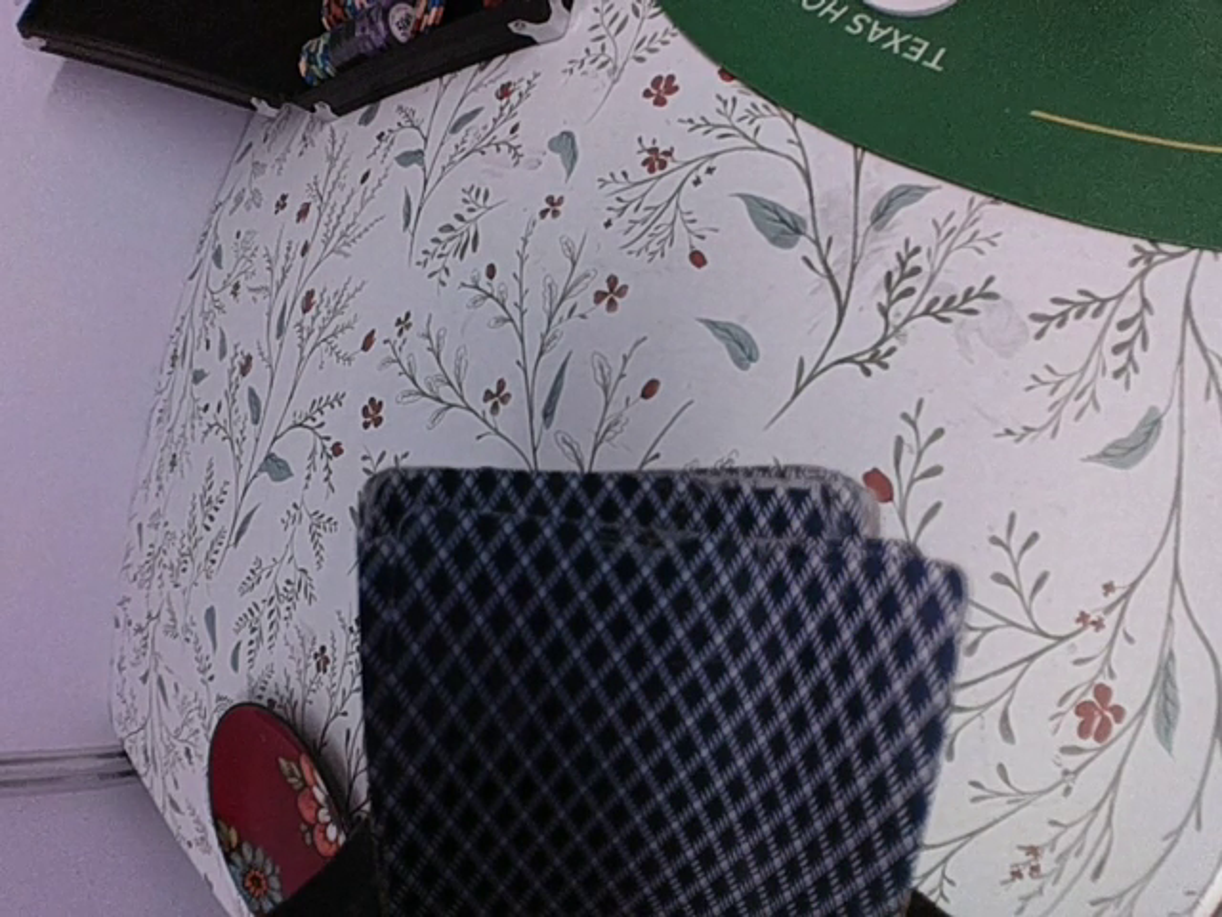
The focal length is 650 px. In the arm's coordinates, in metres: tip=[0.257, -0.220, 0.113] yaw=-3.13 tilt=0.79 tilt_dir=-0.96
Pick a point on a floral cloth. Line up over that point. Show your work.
Floral cloth: at (569, 256)
Spot straight below the gripper: (784, 675)
Error right in the picture ≈ -0.078 m
Error up in the picture ≈ 0.155 m
Picture right, in the arm's axes = (cos(yaw), sin(yaw)) = (cos(-3.13), sin(-3.13)) = (-1.000, -0.012)
Picture up, in the arm's axes = (-sin(yaw), cos(yaw)) = (0.012, -1.000)
Move = error right × picture right + error up × picture up = -0.078 × (-1.000, -0.012) + 0.155 × (0.012, -1.000) = (0.080, -0.154) m
Target = tip + move = (0.257, -0.220) + (0.080, -0.154) = (0.337, -0.374) m
Length of the move = √(0.080² + (-0.154)²) = 0.174 m
Lined up already (within 0.02 m)? 0.174 ≥ 0.02, so no
